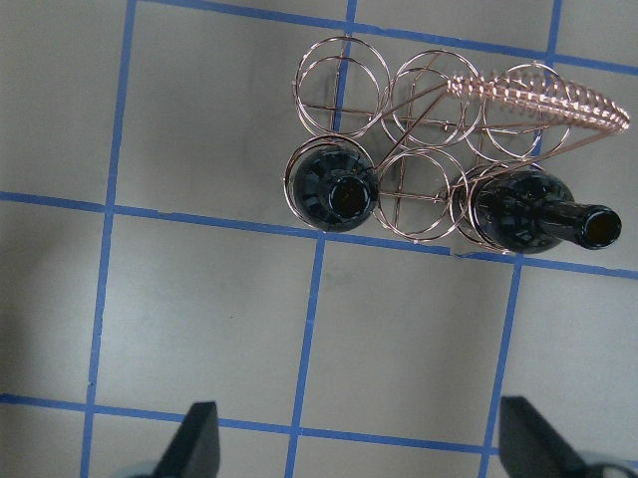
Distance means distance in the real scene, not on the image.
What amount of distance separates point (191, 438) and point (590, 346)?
574 mm

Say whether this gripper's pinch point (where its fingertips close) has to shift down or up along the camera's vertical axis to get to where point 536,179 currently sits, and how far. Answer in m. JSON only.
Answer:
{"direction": "up", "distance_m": 0.106}

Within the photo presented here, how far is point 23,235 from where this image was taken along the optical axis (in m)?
0.521

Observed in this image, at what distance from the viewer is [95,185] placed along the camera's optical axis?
20.47 inches

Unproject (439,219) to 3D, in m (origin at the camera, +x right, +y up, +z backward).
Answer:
(0.122, 0.017, -0.491)

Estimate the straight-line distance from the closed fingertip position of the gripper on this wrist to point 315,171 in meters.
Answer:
0.232

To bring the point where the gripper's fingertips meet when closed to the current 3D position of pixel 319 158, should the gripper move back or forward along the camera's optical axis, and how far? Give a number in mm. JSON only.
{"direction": "forward", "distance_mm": 211}

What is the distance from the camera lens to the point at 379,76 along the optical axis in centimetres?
52.3

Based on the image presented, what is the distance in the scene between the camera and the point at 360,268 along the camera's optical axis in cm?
54.1

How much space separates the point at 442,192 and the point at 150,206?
1.102 feet

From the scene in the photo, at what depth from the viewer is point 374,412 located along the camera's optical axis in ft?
1.827

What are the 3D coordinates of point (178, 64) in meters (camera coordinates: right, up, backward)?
(-0.163, 0.191, -0.512)

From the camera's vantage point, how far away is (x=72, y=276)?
0.528 m

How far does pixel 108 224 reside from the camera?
52.4cm

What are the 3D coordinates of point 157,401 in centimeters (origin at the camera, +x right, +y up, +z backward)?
(-19.9, -19.7, -54.5)

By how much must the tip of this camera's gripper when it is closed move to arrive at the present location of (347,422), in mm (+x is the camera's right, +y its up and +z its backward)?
(16, -166, -397)

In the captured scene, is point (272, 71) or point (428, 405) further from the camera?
point (428, 405)

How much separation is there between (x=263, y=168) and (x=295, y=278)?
0.132 meters

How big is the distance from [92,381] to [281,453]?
240 mm

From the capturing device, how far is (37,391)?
1.763ft

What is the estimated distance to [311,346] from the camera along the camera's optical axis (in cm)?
54.7

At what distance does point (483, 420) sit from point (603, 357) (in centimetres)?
16.6

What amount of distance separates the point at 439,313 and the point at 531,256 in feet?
0.424
